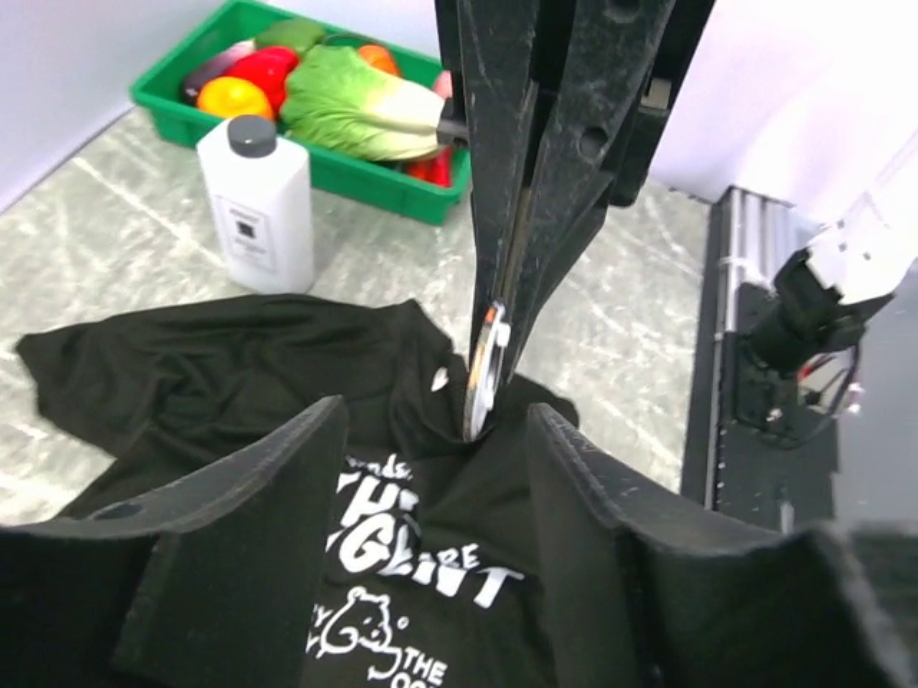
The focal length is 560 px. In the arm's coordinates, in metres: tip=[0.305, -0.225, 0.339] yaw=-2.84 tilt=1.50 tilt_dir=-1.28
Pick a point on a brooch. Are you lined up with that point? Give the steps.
Brooch: at (488, 366)
Going straight down, the gripper lands at: (387, 618)
Error right in the picture ≈ 0.016 m
Error up in the picture ≈ 0.019 m
Picture right, in the arm's axes = (cos(yaw), sin(yaw)) = (cos(-2.84), sin(-2.84)) = (-0.955, -0.297)
Picture up, in the arm's axes = (-sin(yaw), cos(yaw)) = (0.297, -0.955)
Move = error right × picture right + error up × picture up = 0.016 × (-0.955, -0.297) + 0.019 × (0.297, -0.955) = (-0.010, -0.023) m
Target = tip + move = (0.305, -0.225) + (-0.010, -0.023) = (0.295, -0.248) m
Distance to move = √((-0.010)² + (-0.023)²) = 0.025 m
Lined up (within 0.02 m)? 0.025 ≥ 0.02, so no
